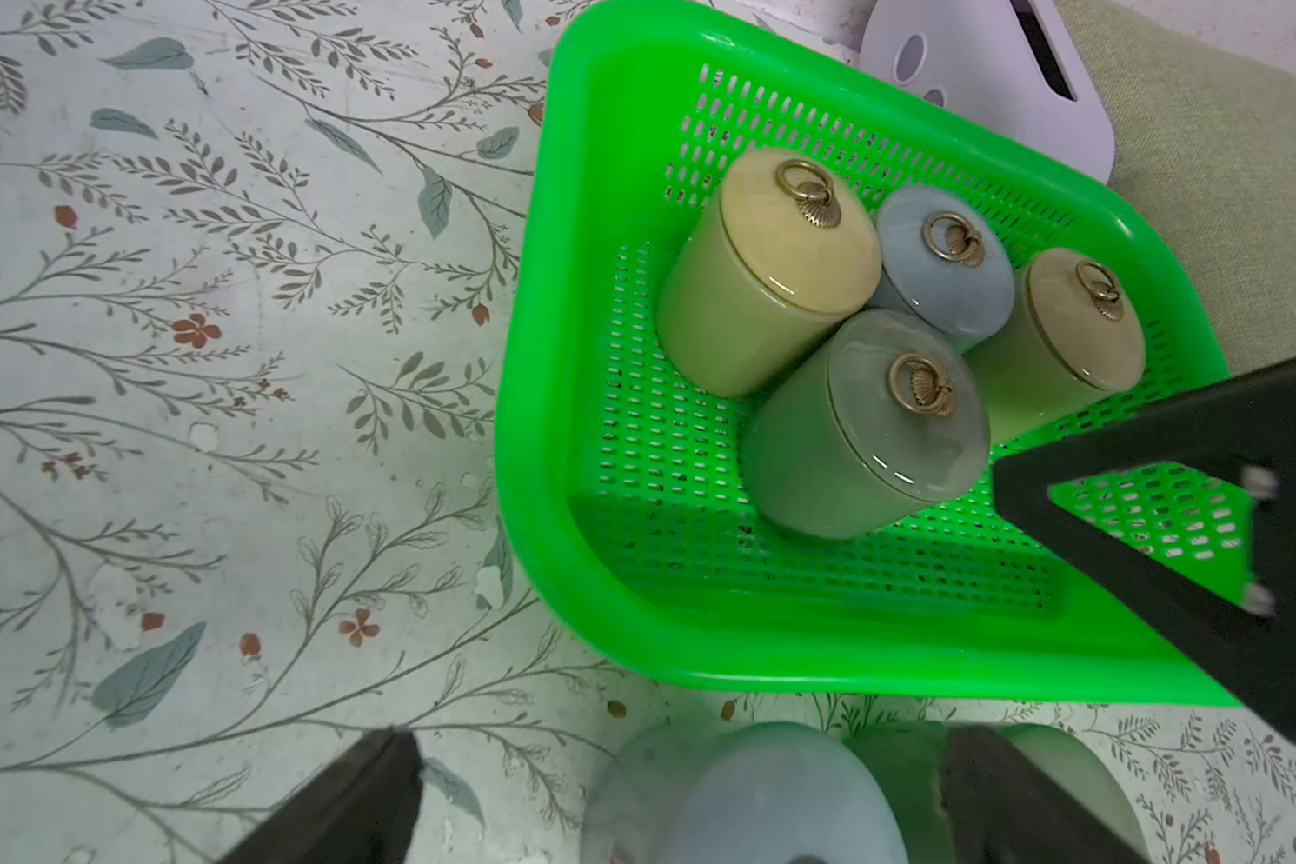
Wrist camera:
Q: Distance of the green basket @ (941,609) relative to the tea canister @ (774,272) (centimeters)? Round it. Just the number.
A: 19
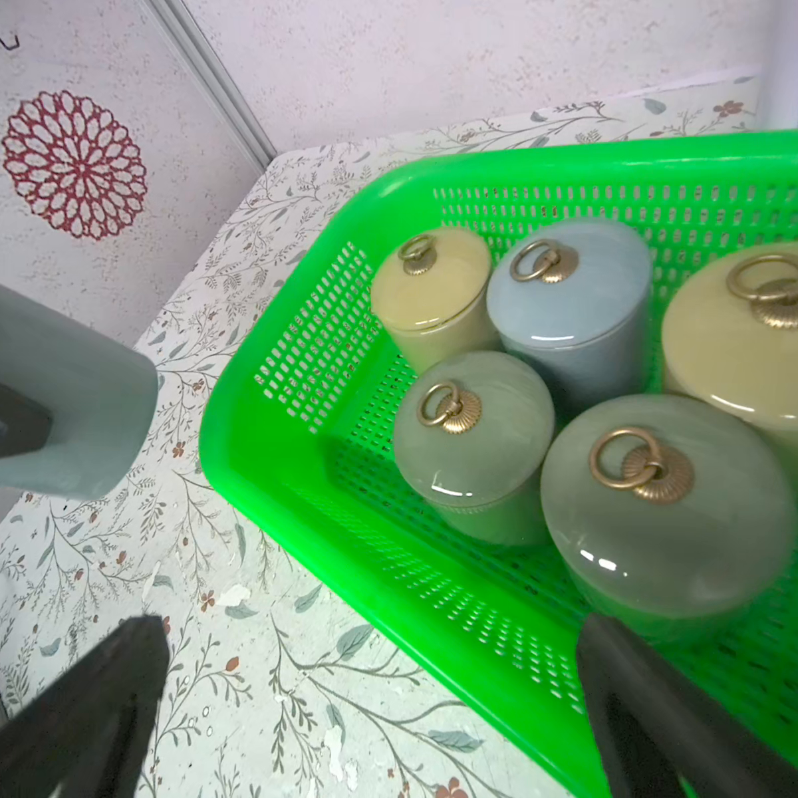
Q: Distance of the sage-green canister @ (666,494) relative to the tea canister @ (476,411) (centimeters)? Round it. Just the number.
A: 8
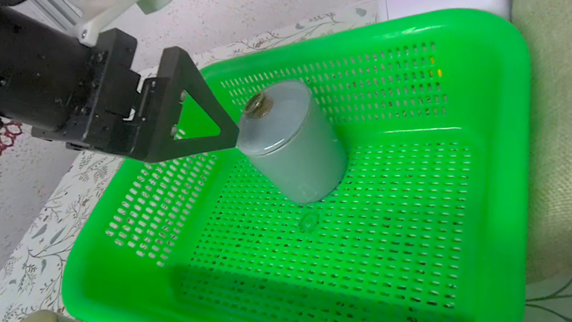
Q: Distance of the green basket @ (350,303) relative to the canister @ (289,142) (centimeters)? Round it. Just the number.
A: 13
